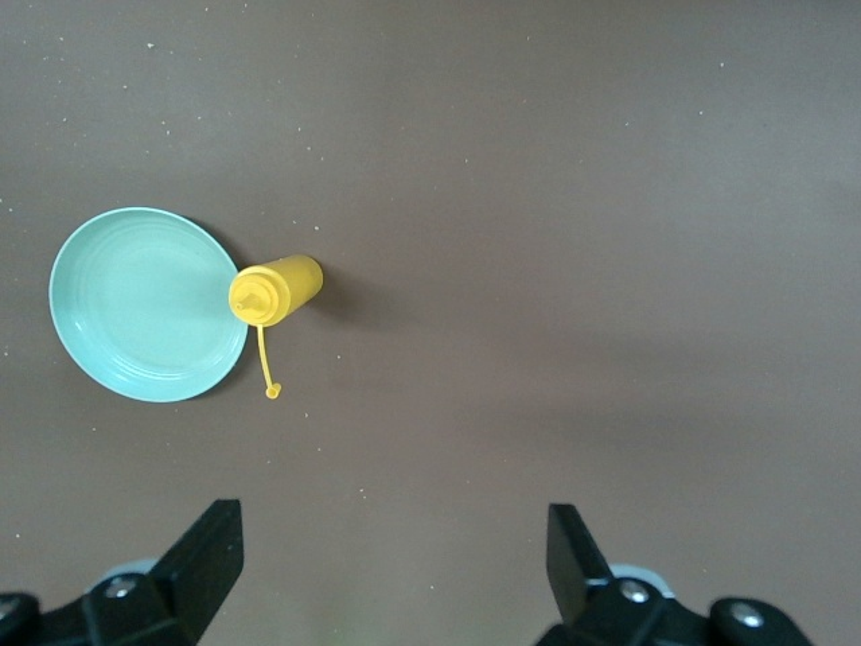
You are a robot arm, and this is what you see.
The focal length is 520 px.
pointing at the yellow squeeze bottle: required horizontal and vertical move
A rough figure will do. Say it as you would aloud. Left one hundred thirteen millimetres, up fifty-seven millimetres
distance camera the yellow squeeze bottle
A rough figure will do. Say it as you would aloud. Three hundred ninety-three millimetres
